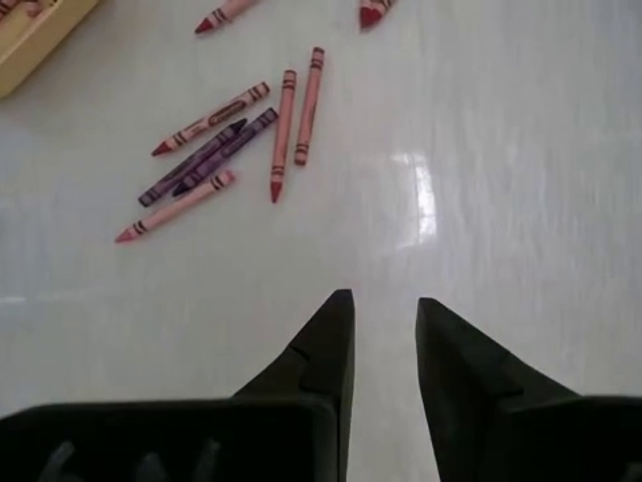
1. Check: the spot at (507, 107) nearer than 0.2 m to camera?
Nope
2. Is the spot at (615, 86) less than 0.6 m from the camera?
Yep
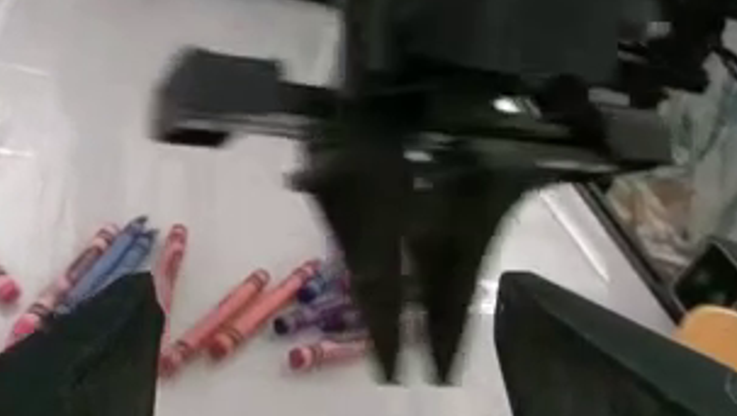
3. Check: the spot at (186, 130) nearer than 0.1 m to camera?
Nope
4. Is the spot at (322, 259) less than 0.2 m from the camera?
Nope
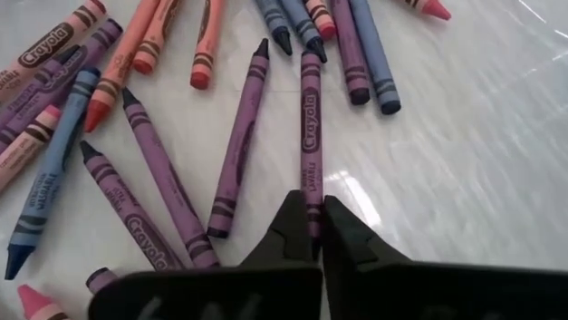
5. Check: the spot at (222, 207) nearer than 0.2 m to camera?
Yep
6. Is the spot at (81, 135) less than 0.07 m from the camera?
Nope
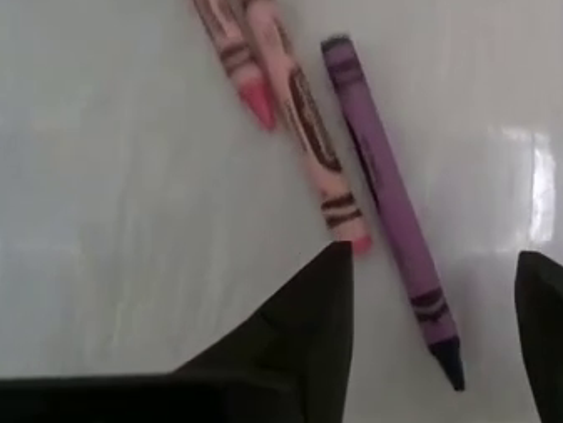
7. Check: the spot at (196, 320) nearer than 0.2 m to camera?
Yep
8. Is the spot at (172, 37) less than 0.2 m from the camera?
Yep
